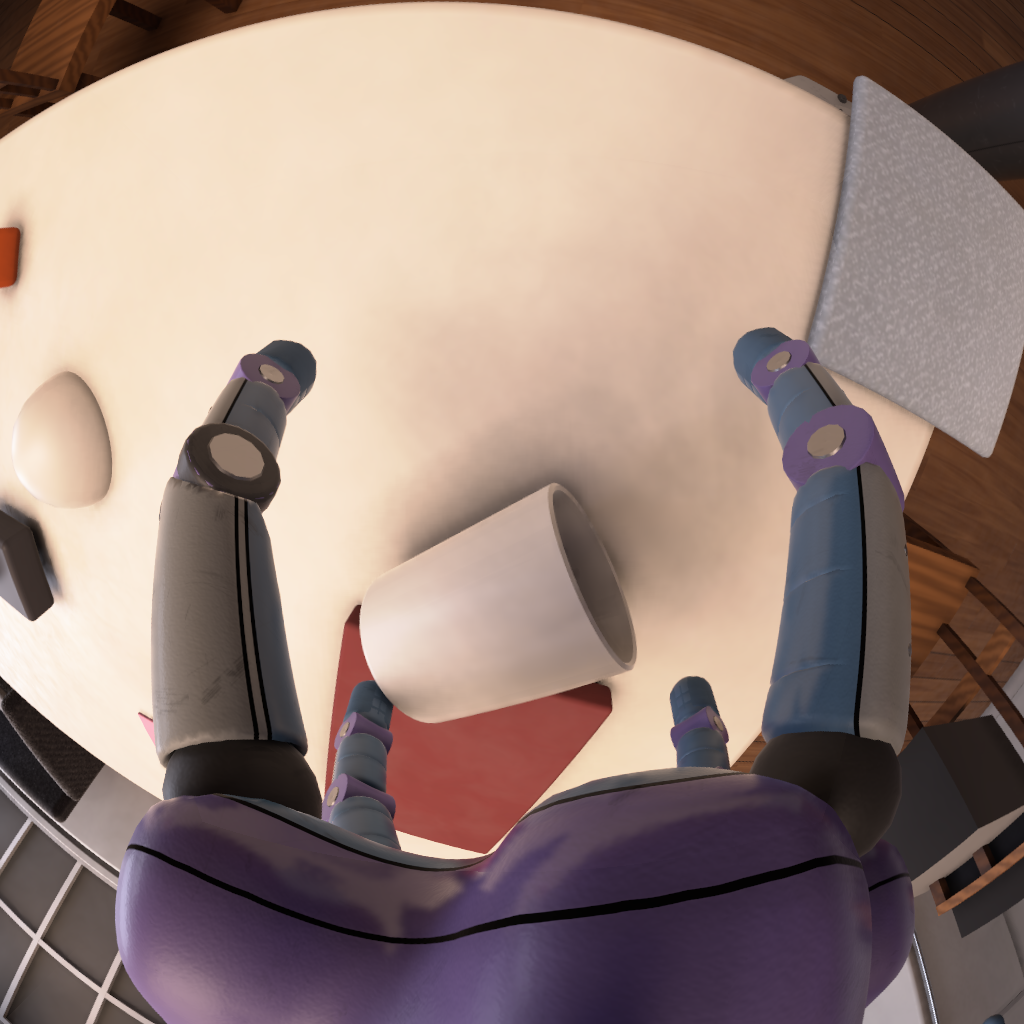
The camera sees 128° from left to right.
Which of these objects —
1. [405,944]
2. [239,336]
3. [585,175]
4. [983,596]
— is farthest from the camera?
[983,596]

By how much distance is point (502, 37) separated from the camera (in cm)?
13.7

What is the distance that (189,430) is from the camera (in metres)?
0.241

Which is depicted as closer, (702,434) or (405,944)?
(405,944)

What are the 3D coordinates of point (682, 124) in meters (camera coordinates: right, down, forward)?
(0.081, -0.183, 0.151)

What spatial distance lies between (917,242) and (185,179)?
16.29 inches

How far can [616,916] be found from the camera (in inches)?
0.77

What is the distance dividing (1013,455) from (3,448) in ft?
7.378

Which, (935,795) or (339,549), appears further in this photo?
(935,795)

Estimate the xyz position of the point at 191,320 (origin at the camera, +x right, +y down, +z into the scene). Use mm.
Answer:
(-192, -114, 211)

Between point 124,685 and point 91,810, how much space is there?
10.729ft

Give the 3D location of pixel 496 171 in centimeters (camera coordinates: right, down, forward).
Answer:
(-0.7, -15.8, 17.2)

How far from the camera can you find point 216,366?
22.2 cm

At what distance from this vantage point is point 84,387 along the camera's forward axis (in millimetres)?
229

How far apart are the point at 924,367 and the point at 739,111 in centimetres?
16.7

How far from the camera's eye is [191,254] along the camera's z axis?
7.60 inches

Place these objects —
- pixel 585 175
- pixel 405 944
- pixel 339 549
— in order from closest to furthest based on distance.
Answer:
1. pixel 405 944
2. pixel 585 175
3. pixel 339 549

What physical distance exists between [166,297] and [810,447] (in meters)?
0.323

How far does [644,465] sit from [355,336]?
16.1 cm

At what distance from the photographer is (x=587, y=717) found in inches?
10.84

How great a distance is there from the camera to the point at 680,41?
0.130 meters

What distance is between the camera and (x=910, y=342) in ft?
0.550

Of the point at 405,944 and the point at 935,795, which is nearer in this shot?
the point at 405,944
